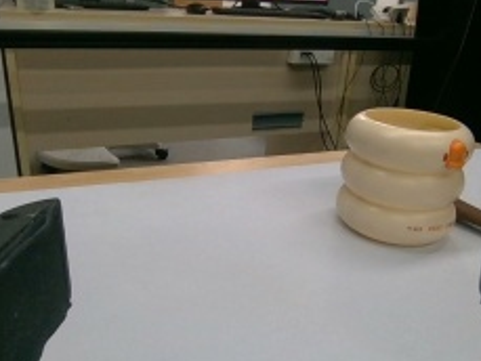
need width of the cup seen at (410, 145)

101 mm

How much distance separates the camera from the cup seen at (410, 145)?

349 mm

